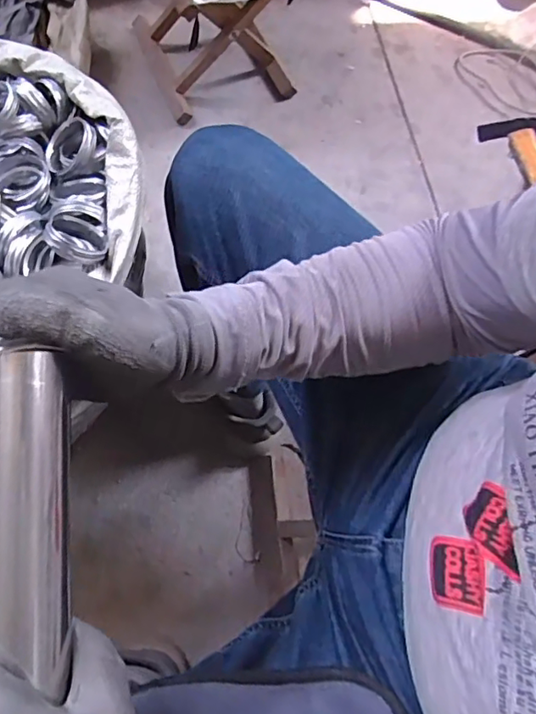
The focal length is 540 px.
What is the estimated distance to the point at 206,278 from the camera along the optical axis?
1.737 ft

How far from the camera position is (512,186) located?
3.810ft

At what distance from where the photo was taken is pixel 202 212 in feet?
1.615

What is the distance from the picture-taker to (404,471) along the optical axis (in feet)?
1.554

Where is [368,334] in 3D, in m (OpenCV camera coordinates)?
(0.061, -0.021, 0.395)

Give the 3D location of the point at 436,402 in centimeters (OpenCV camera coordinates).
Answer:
(12.8, 2.9, 50.6)

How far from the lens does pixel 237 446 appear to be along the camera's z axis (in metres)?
0.865

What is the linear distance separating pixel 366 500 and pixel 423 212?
772 mm

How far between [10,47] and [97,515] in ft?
2.111

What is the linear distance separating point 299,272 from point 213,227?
0.476 feet

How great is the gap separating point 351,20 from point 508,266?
3.905 feet

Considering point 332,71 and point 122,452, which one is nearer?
point 122,452

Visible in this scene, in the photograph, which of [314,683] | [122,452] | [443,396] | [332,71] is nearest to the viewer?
[314,683]

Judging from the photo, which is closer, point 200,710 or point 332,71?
point 200,710

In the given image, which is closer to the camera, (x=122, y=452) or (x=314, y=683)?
(x=314, y=683)

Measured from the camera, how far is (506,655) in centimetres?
33.4

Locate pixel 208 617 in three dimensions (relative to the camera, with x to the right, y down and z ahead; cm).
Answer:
(-9.9, 34.4, 81.5)

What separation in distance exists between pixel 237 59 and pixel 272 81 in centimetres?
9.6

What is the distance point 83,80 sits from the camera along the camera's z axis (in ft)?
1.490

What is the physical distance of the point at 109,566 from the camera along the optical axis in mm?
799

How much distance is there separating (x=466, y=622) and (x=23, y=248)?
0.388m

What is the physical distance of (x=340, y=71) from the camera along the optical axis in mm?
1202

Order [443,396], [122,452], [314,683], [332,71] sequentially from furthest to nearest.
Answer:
[332,71] → [122,452] → [443,396] → [314,683]
